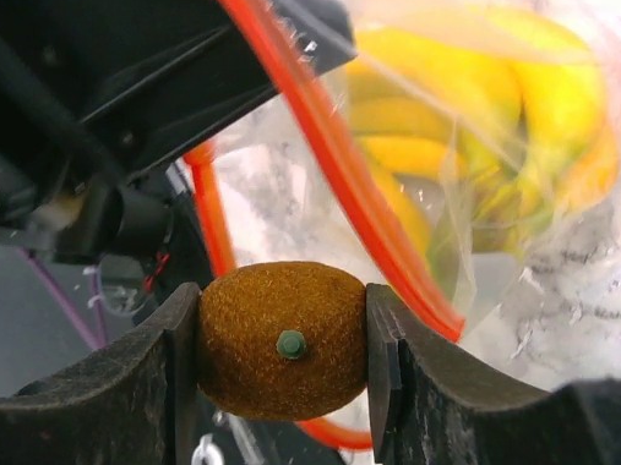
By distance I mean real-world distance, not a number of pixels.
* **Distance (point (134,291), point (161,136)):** 0.357 metres
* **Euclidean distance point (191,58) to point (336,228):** 0.242 metres
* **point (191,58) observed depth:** 0.132 metres
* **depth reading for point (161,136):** 0.147 metres
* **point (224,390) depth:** 0.121 metres
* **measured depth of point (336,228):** 0.365 metres
